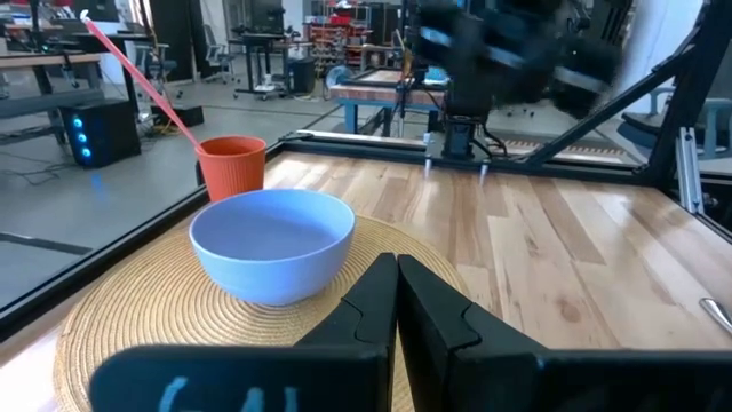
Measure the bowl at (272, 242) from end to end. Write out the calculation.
Actual size ≈ 12.5 cm
Edges: (193, 247), (349, 247)
Size in pixels = 349 − 193 = 156 px
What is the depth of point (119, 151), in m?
3.341
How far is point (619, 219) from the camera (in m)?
0.548
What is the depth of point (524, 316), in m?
0.350
